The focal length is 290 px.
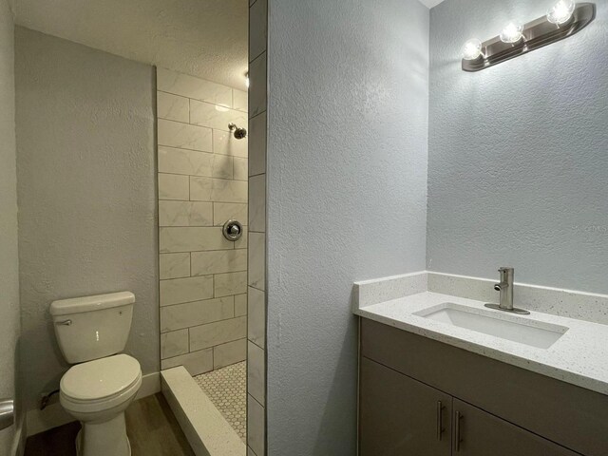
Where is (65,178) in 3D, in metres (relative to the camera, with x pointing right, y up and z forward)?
(-1.42, 0.30, 1.75)

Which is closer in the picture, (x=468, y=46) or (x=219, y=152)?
(x=468, y=46)

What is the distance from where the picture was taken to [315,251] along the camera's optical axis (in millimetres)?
1197

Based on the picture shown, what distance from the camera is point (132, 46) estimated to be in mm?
1825

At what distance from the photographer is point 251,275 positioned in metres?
1.13

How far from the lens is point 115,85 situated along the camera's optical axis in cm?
191

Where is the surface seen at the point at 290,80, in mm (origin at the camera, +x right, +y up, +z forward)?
(-52, 556, 1106)

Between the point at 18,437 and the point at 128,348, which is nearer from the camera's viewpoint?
the point at 18,437

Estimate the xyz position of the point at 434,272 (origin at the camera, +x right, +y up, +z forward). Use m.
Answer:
(0.74, -0.25, 1.67)

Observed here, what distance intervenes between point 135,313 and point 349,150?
1.80 meters

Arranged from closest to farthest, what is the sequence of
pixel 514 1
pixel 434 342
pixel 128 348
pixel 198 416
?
pixel 434 342 < pixel 514 1 < pixel 198 416 < pixel 128 348

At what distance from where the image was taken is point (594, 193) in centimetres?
116

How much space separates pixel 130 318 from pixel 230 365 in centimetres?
96

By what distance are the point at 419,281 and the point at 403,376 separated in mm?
603

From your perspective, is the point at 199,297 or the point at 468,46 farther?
the point at 199,297

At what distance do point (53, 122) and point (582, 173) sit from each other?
2670 mm

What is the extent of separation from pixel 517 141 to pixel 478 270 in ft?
2.10

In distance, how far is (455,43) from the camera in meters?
1.58

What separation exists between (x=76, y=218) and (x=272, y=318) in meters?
1.49

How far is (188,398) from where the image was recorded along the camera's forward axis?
184 cm

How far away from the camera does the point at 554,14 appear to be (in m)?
1.18

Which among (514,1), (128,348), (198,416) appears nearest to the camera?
(514,1)

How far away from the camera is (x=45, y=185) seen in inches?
66.9
